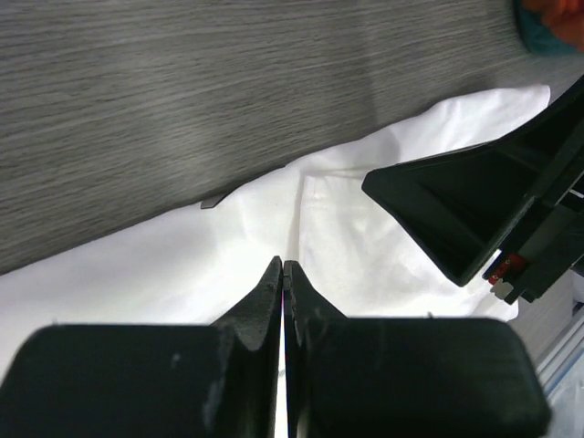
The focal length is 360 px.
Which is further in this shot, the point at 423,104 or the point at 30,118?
the point at 423,104

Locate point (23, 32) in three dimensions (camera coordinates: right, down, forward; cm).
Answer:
(-10.3, -7.2, 13.5)

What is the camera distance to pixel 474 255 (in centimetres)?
16.3

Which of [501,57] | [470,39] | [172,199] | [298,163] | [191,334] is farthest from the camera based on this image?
[501,57]

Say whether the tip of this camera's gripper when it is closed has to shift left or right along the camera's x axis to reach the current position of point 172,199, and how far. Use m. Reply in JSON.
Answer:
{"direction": "left", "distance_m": 0.056}

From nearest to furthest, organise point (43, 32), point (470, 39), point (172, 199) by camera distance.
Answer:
point (43, 32)
point (172, 199)
point (470, 39)

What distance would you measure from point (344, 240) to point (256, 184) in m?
0.07

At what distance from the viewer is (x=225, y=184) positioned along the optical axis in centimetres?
19.0

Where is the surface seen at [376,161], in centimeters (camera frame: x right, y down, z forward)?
(5.6, -3.9, 23.8)

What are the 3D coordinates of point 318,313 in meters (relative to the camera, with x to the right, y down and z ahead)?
(0.006, 0.022, 0.087)

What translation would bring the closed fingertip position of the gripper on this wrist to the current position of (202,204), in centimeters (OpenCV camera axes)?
(-4.1, -2.6, 2.7)

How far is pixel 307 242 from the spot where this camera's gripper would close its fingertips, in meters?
0.07

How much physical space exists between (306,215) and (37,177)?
13.0 centimetres

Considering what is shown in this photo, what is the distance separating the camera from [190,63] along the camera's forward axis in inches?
6.71

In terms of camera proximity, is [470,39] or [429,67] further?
[470,39]

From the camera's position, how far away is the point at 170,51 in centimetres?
16.5

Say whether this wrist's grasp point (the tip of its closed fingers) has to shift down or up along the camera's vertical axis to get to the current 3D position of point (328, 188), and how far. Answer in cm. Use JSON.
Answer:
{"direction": "up", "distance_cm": 3.8}

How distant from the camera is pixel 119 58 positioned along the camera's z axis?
0.504ft

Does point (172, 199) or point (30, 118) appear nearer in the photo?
point (30, 118)

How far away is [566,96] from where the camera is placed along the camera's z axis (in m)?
0.12

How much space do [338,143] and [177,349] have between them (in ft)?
0.68

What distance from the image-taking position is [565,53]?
320 mm

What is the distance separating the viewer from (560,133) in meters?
0.13

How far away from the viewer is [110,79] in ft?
0.50

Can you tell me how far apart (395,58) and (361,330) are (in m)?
0.25

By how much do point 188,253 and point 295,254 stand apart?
0.06 metres

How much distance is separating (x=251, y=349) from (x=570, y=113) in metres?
0.15
